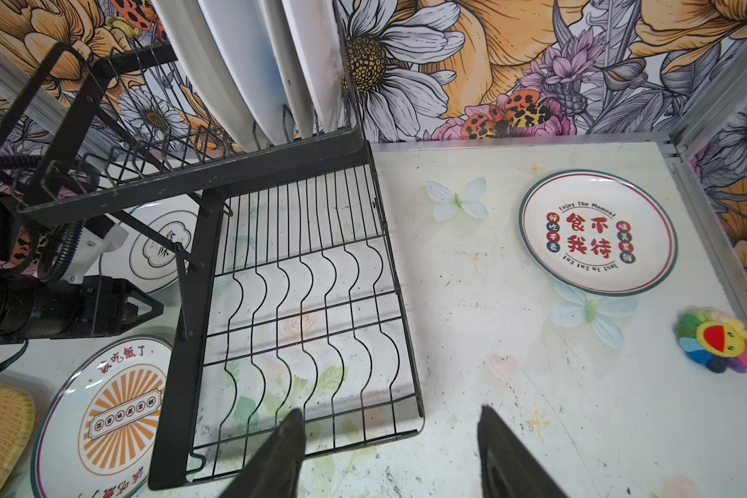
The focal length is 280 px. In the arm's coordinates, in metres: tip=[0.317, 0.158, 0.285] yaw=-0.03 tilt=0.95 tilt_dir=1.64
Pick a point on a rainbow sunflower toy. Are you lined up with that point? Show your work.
Rainbow sunflower toy: pixel (716, 340)
Going straight down, the gripper lands at: (417, 420)
Offset right in the image ≈ 0.351 m
Offset up in the image ≈ 0.075 m
Image right, in the arm's axes = (cos(yaw), sin(yaw)) = (cos(-0.03), sin(-0.03)) = (1.000, -0.030)
Image up, in the arm's axes = (-sin(yaw), cos(yaw)) = (0.030, 1.000)
Move = offset right · image right + offset up · image up = 0.351 · (1.000, -0.030) + 0.075 · (0.030, 1.000) = (0.353, 0.064) m
Goal = tip + move = (0.317, 0.158) + (0.353, 0.064) = (0.670, 0.222) m
Distance to move = √(0.353² + 0.064²) = 0.359 m
Lined up (within 0.02 m)? 0.359 ≥ 0.02, so no
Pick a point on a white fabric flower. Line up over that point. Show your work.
White fabric flower: pixel (580, 311)
Going straight down, the gripper lands at: (417, 420)
Offset right in the image ≈ 0.221 m
Offset up in the image ≈ 0.118 m
Image right, in the arm's axes = (cos(yaw), sin(yaw)) = (cos(-0.03), sin(-0.03)) = (1.000, -0.030)
Image up, in the arm's axes = (-sin(yaw), cos(yaw)) = (0.030, 1.000)
Move = offset right · image right + offset up · image up = 0.221 · (1.000, -0.030) + 0.118 · (0.030, 1.000) = (0.225, 0.111) m
Goal = tip + move = (0.317, 0.158) + (0.225, 0.111) = (0.542, 0.269) m
Distance to move = √(0.225² + 0.111²) = 0.251 m
Lined up already (within 0.02 m)? 0.251 ≥ 0.02, so no
